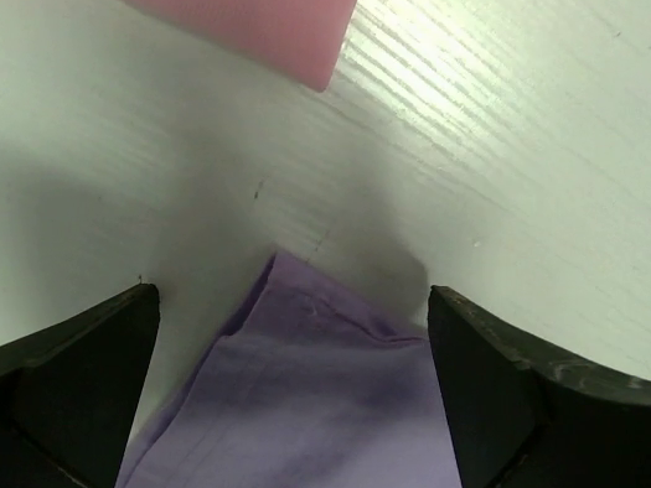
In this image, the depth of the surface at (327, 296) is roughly 15 centimeters.
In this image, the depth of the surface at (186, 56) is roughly 12 centimeters.
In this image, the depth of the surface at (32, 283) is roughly 14 centimeters.
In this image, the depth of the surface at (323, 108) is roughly 13 centimeters.
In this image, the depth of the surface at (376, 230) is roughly 15 centimeters.
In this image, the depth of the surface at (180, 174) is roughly 14 centimeters.
